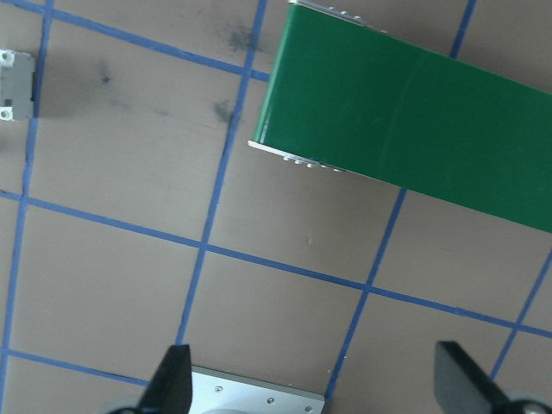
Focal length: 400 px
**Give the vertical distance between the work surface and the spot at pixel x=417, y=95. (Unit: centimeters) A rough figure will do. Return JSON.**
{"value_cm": 7}

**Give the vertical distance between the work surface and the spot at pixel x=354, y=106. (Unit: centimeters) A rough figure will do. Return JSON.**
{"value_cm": 7}

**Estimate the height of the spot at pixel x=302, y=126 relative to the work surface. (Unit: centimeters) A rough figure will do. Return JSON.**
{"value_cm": 7}

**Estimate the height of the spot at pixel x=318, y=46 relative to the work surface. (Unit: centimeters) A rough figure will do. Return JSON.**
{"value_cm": 7}

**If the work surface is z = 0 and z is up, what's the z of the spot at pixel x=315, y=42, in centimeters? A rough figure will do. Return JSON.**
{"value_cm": 7}

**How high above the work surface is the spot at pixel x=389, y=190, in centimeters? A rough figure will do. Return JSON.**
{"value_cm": 0}

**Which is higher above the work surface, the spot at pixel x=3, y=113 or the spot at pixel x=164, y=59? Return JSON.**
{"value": "spot at pixel x=3, y=113"}

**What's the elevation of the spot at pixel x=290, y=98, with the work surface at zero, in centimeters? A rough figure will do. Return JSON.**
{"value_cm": 7}

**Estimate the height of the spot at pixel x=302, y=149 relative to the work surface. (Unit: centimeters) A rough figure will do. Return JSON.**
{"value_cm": 7}

